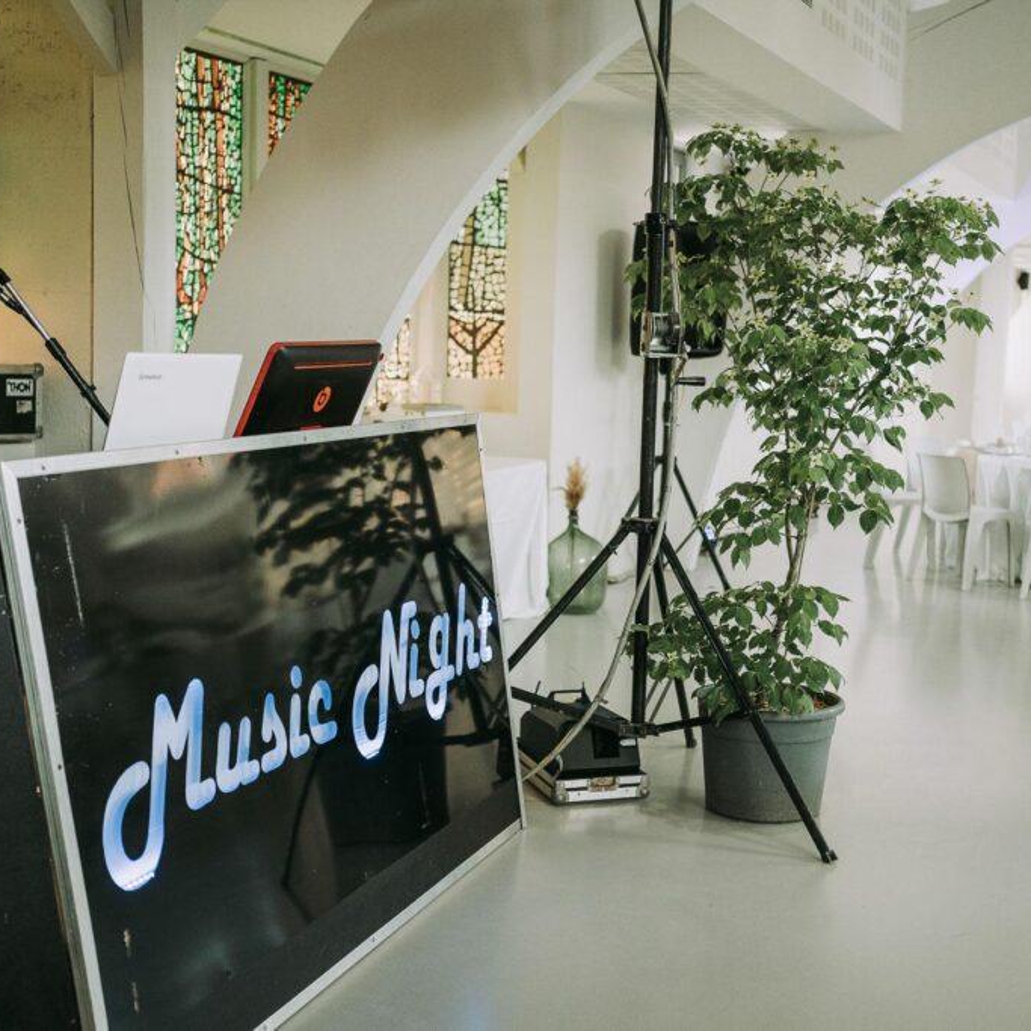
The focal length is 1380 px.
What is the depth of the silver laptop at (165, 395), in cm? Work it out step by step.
Opposite edges: (113, 400), (234, 400)
True size ≈ 24.3 cm
Size in the image = 234 − 113 = 121 px
Distance = focal length × true size / size in the image = 1380 × 24.3 / 121 = 277.1 cm
